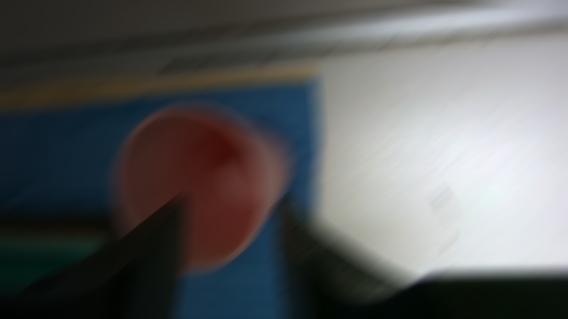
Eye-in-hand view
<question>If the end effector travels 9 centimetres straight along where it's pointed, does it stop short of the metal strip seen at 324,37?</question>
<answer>Yes.</answer>
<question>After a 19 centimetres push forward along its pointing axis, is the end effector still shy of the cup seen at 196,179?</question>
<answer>No.</answer>
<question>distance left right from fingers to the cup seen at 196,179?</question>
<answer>Left 3 centimetres.</answer>
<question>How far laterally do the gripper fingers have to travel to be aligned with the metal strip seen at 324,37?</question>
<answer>Right 7 centimetres.</answer>
